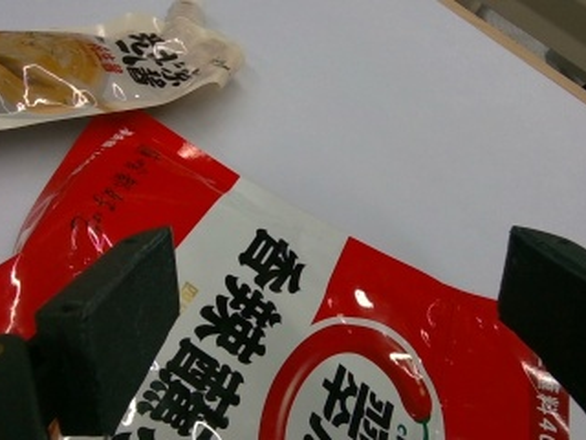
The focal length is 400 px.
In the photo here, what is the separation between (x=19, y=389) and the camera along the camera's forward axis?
5.2 cm

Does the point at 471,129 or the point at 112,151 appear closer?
the point at 112,151

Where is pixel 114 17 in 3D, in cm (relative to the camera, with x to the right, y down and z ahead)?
(-10.4, -11.8, 23.3)

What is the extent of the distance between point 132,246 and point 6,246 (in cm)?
9.2

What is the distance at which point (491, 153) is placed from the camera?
0.260 meters

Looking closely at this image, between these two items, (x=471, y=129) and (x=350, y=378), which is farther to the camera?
(x=471, y=129)

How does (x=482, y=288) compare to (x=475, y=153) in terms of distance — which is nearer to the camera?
(x=482, y=288)

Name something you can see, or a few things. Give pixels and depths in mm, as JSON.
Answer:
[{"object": "red pouch", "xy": [303, 358], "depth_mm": 145}]

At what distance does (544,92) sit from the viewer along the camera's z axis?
33.3cm

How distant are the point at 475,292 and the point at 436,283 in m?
0.024

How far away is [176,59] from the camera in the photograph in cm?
21.3

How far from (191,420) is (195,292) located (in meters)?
0.041

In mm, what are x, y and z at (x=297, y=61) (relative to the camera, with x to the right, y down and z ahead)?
(3, -104, 260)

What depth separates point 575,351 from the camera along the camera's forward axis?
0.240 ft

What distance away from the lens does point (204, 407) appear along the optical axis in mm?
124

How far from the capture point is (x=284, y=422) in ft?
0.425

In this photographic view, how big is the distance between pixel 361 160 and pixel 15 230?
0.163 m

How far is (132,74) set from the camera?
18.2 cm
